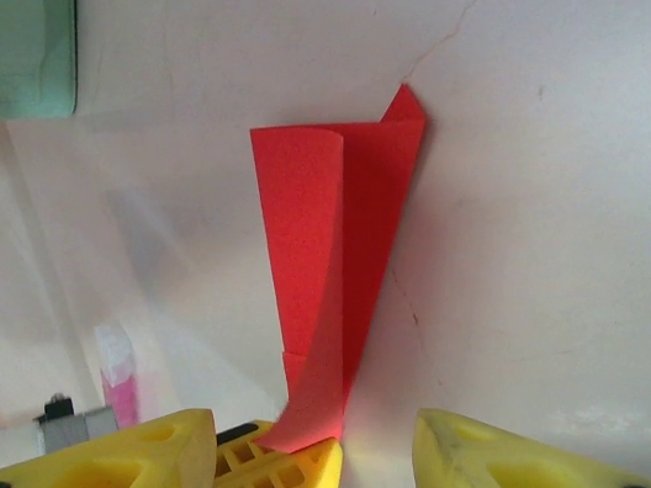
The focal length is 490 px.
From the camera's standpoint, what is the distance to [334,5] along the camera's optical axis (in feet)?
0.526

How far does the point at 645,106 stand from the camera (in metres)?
0.102

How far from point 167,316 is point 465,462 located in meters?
0.328

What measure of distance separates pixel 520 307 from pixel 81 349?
717 mm

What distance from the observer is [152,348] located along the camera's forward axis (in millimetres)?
418

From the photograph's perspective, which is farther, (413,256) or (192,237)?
(192,237)

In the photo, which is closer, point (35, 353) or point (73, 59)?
point (73, 59)

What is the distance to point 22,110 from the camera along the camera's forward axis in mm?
385

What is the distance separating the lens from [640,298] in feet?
0.365

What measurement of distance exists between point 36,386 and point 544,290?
0.765m

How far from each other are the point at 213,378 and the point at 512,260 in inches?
9.65

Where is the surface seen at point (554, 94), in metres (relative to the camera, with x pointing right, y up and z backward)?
(0.053, 0.035, -0.115)

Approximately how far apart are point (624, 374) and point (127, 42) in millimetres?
306

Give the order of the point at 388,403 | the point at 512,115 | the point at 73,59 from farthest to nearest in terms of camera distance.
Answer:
the point at 73,59 → the point at 388,403 → the point at 512,115

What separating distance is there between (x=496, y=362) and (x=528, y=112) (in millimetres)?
72

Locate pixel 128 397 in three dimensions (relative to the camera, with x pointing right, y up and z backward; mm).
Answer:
(-209, -163, -500)

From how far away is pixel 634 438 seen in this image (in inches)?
4.70

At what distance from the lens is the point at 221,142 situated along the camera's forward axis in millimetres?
237

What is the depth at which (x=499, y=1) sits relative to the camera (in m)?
0.120

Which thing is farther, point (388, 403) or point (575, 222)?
point (388, 403)

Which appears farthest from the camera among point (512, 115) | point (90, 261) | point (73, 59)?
point (90, 261)

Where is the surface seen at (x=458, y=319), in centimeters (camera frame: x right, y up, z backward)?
(4.1, -2.4, -15.3)

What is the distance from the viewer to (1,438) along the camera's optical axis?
14.6 cm
